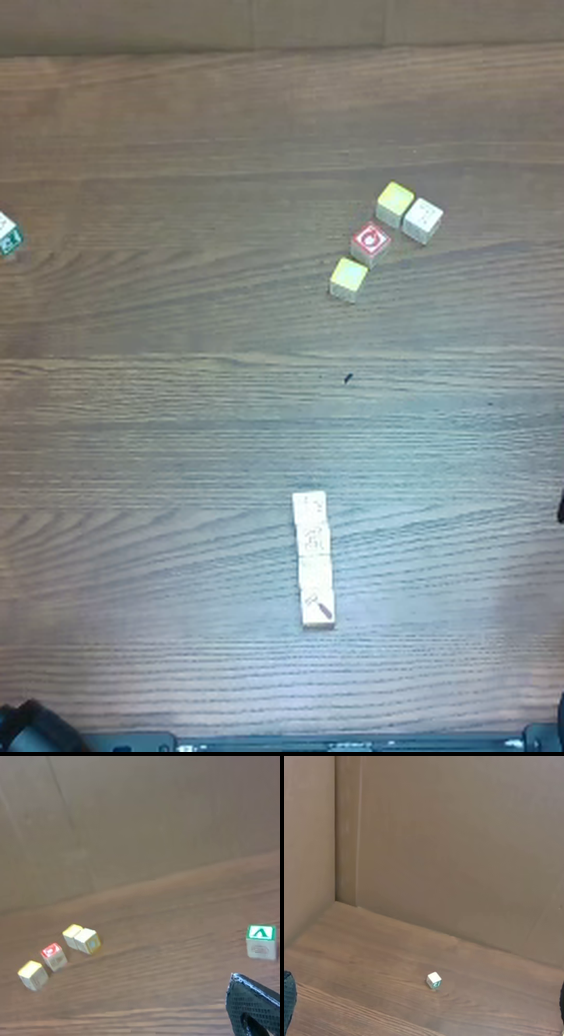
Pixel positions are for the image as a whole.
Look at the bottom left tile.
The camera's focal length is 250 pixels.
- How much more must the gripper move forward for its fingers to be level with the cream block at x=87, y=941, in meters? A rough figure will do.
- 0.28 m forward.
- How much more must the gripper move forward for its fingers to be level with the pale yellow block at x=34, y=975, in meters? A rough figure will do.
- 0.23 m forward.
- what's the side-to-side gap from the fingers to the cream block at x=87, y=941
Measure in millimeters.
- 29 mm left, roughly.
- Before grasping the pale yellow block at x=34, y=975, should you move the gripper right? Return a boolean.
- False
